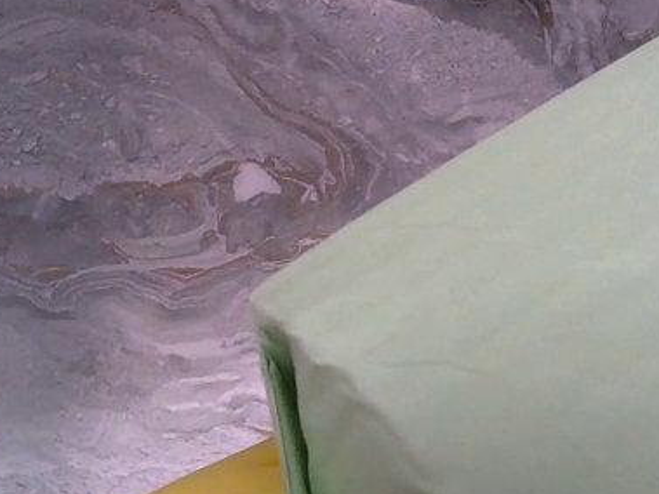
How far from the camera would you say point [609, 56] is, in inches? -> 15.5 inches
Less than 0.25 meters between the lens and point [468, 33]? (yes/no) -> no
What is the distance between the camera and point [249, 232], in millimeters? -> 313 millimeters
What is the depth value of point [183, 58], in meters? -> 0.313 meters
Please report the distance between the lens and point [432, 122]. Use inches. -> 13.8 inches
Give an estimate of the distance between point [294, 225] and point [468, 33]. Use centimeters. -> 14.7 centimeters
